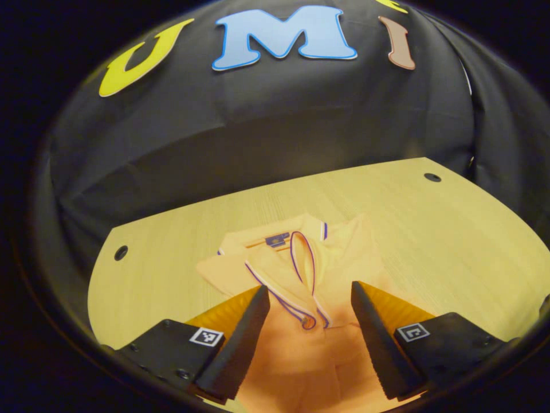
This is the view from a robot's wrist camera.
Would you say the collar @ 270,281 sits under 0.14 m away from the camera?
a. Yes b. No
b. No
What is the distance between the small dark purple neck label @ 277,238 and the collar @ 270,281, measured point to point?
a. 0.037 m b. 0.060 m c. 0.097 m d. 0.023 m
c. 0.097 m
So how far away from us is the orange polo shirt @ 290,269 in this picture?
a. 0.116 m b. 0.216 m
b. 0.216 m
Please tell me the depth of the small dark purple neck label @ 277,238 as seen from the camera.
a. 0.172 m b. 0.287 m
b. 0.287 m
